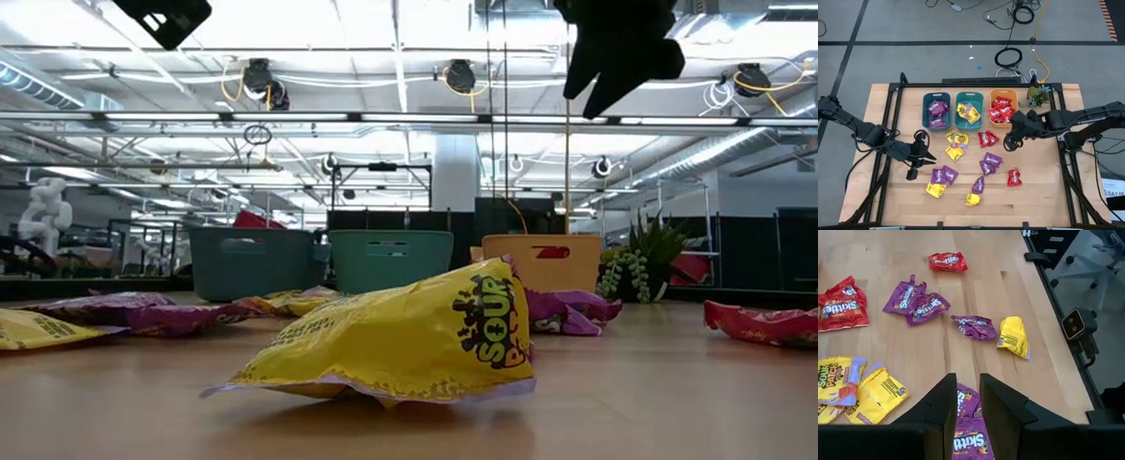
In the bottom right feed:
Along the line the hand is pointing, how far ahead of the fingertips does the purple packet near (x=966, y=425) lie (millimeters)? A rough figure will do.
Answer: 129
